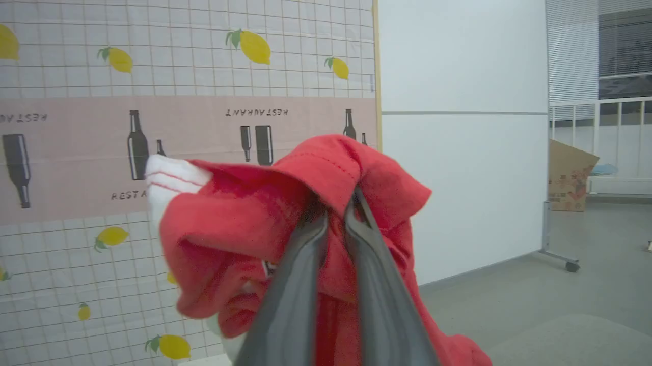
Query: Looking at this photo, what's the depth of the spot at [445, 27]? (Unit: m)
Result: The range from the camera to the spot at [445, 27] is 1.074 metres.
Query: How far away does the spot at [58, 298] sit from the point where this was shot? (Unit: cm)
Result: In this image, the depth of the spot at [58, 298] is roughly 63.9 centimetres.
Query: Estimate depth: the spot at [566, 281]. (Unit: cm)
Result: Seen from the camera, the spot at [566, 281] lies at a depth of 114.5 centimetres.
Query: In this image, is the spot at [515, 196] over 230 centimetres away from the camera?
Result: No
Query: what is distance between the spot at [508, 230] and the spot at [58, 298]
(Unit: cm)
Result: The straight-line distance between the spot at [508, 230] and the spot at [58, 298] is 177.6 centimetres.
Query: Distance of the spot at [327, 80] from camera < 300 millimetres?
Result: No
